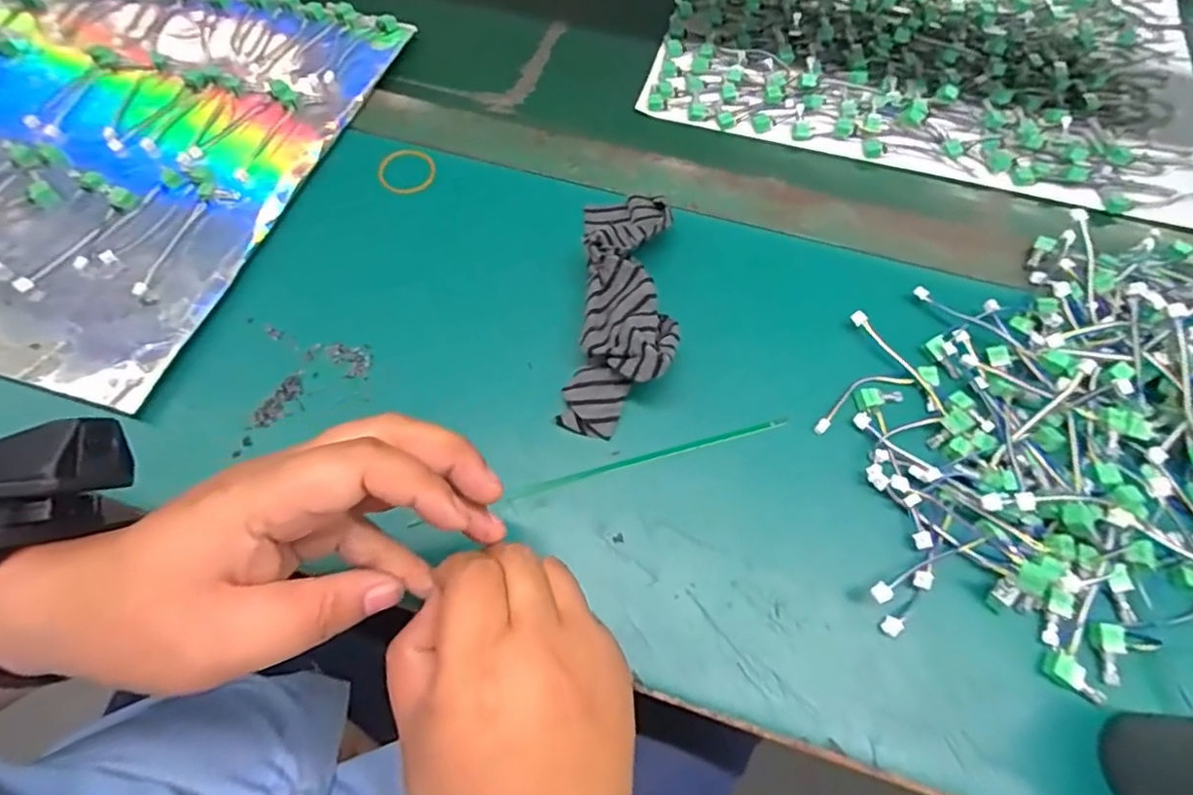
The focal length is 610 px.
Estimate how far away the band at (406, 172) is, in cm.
47.3
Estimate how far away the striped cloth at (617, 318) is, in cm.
39.0
